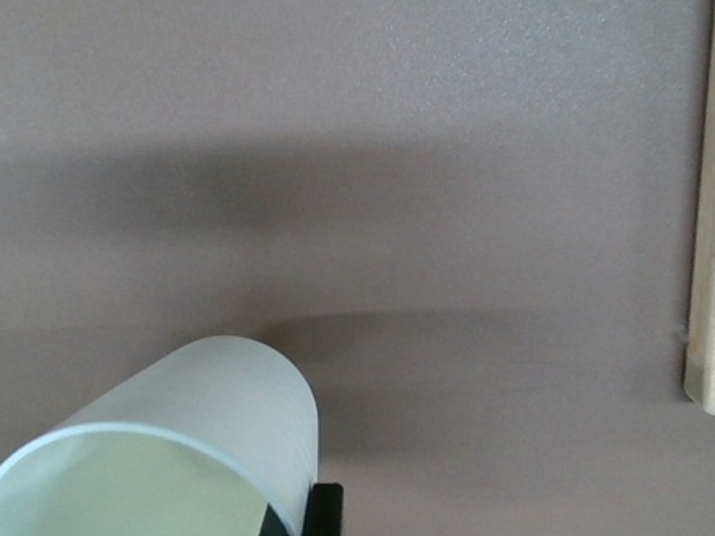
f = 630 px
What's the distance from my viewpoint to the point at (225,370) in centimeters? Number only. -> 17.1
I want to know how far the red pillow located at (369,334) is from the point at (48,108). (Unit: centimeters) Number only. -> Red pillow not found.
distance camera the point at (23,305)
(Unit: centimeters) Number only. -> 22.1
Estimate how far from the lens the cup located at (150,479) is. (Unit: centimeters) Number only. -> 19.4
